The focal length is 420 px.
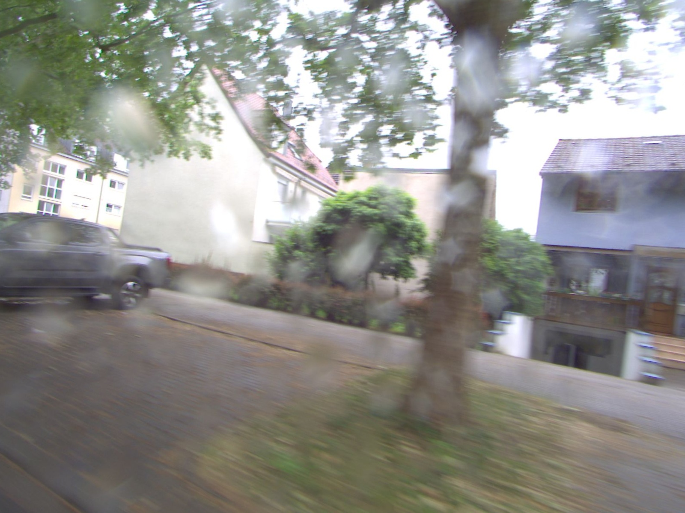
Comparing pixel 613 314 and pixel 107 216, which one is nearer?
pixel 613 314

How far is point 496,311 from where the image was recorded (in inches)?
549

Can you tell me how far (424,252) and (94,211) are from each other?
147ft

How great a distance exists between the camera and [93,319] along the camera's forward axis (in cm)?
803

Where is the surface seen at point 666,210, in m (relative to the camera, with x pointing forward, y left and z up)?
(13.86, -10.52, 1.44)

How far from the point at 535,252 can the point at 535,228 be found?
1.61 m

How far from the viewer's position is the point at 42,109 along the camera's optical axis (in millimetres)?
8717

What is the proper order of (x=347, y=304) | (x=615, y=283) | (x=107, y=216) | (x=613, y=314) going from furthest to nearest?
(x=107, y=216) > (x=615, y=283) > (x=613, y=314) > (x=347, y=304)

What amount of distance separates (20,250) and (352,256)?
9.37 m

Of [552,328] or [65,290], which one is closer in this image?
[65,290]

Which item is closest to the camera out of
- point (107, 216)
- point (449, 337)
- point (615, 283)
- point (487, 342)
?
point (449, 337)

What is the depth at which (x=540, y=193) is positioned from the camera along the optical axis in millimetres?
15832

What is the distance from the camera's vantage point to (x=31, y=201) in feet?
137

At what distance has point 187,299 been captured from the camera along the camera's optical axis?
1270 centimetres

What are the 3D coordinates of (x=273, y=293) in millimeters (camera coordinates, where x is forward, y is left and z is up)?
(13042, 2129, -1119)

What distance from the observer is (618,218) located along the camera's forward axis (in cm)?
1447

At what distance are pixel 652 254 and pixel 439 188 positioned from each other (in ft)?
26.4

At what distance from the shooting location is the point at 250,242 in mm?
22036

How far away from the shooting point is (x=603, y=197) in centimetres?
1500

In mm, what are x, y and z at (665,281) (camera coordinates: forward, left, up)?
(13813, -10523, -791)

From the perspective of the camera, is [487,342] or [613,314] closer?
[487,342]

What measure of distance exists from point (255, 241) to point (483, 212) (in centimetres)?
1911

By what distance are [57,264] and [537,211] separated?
589 inches
